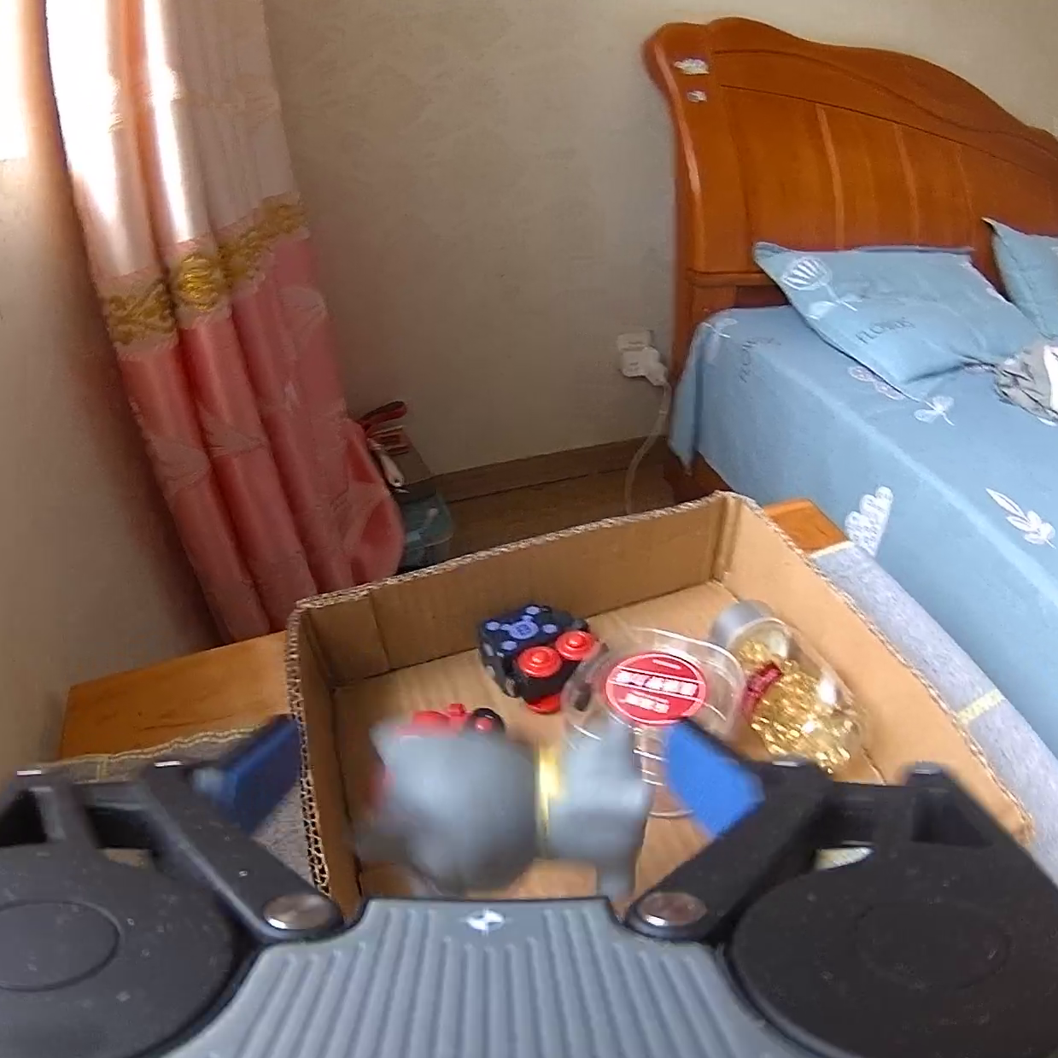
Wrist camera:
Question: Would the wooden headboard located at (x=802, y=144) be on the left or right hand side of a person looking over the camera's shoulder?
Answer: right

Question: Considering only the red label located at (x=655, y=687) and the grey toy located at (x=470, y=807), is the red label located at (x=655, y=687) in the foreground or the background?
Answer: the background

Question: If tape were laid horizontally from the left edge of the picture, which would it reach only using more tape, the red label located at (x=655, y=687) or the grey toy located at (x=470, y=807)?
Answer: the red label

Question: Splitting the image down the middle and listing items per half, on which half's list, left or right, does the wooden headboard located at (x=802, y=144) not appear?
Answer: left

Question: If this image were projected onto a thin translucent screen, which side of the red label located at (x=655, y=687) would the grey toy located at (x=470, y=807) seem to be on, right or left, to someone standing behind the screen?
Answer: right

